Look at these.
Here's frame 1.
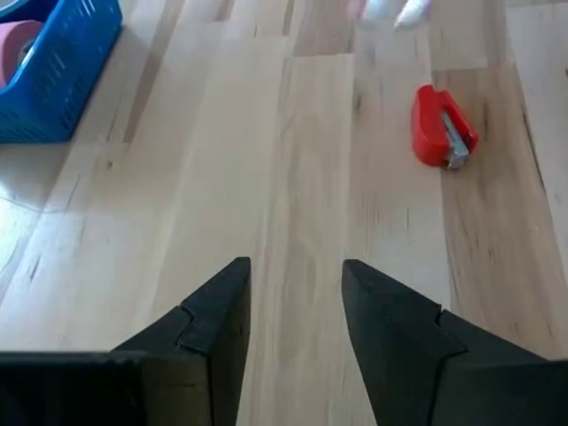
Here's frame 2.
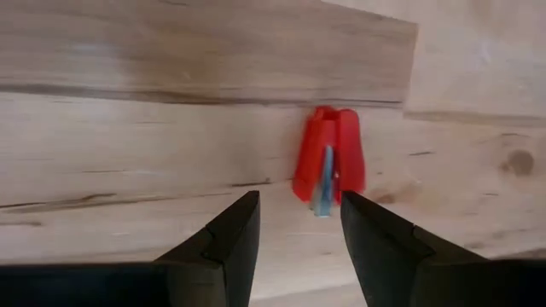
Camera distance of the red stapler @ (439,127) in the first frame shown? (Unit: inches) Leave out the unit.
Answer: 7.5
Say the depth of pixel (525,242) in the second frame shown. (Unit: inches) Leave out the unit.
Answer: 7.9
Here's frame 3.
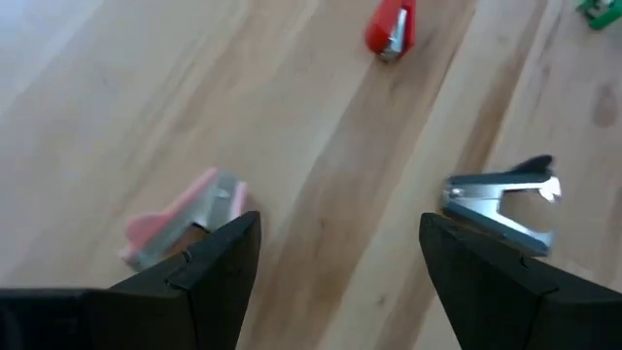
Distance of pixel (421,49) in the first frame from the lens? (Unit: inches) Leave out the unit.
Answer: 9.6
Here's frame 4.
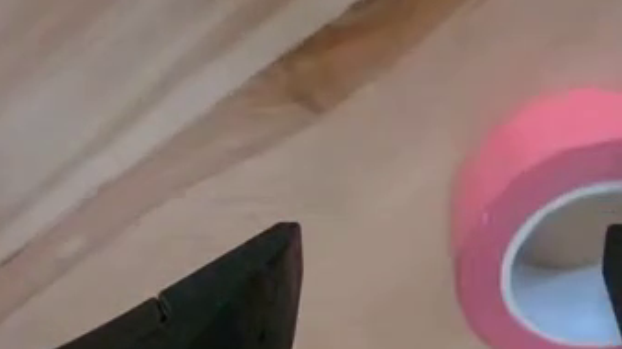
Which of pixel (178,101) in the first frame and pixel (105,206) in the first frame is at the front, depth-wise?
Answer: pixel (105,206) in the first frame
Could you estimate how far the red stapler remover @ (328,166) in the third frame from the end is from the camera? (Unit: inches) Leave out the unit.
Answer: 4.3
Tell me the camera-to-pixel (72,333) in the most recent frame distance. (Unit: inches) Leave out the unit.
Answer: 7.0
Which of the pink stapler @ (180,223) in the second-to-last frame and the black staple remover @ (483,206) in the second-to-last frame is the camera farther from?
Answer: black staple remover
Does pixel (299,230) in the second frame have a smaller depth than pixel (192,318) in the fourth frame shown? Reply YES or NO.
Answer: NO.
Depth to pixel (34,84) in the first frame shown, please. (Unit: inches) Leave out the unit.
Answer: 8.4
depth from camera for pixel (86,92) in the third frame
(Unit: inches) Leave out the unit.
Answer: 6.0
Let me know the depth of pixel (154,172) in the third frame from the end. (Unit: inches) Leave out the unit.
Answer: 4.0
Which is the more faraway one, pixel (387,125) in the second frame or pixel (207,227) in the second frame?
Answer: pixel (387,125) in the second frame
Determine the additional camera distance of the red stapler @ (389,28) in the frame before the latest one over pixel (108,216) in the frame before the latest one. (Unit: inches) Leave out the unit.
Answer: 1.3
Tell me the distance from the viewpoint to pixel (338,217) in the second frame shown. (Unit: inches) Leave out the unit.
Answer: 5.3
